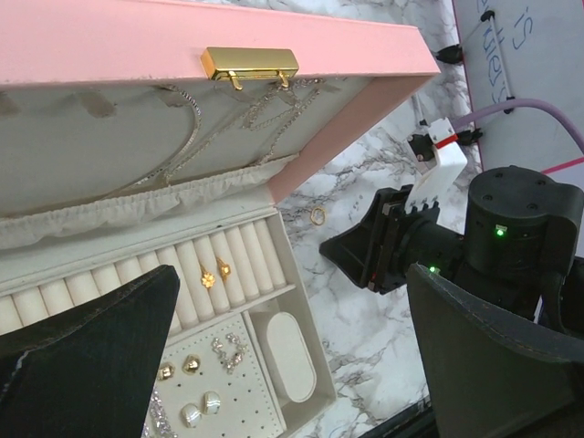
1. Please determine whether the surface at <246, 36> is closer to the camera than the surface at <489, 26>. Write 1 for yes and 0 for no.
1
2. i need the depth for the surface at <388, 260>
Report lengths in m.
I'd estimate 0.349 m.
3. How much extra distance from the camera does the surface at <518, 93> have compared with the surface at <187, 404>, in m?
0.267 m more distance.
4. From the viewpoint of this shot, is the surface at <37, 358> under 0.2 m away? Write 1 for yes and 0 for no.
1
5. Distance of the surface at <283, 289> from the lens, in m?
Somewhere near 0.316 m.
